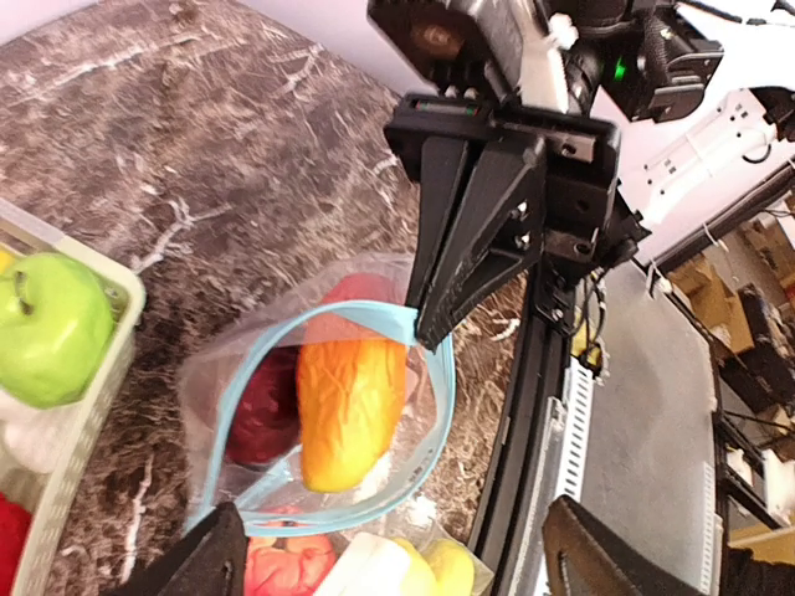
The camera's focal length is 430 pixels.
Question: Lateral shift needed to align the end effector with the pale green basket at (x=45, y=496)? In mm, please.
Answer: Roughly 153 millimetres to the left for the pale green basket at (x=45, y=496).

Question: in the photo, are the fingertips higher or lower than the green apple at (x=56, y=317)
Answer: The fingertips are lower in the photo.

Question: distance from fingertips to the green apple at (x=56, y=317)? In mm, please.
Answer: 169 millimetres away.

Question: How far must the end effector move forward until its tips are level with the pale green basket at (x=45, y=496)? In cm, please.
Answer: 2.2 centimetres along the approach axis.

